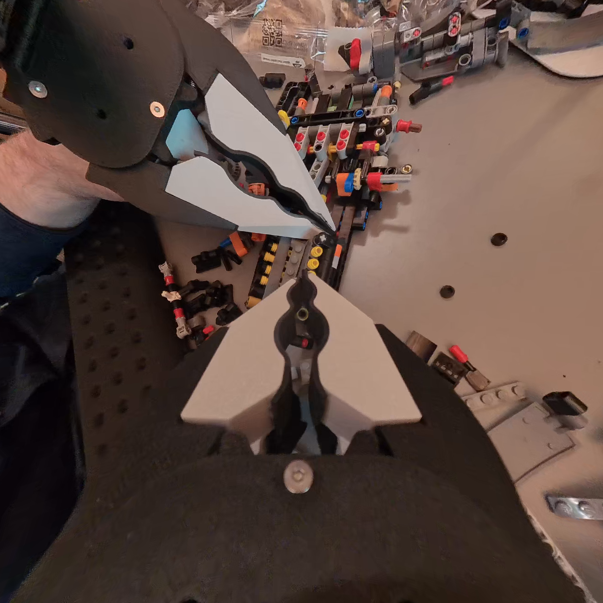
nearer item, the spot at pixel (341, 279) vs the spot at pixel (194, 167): The spot at pixel (194, 167).
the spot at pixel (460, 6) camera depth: 7.5 in.
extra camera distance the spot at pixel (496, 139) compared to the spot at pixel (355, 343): 3.5 in.
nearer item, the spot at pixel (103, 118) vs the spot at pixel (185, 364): The spot at pixel (185, 364).
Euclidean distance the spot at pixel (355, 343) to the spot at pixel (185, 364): 2.2 in.
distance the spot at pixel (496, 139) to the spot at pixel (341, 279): 5.7 in.
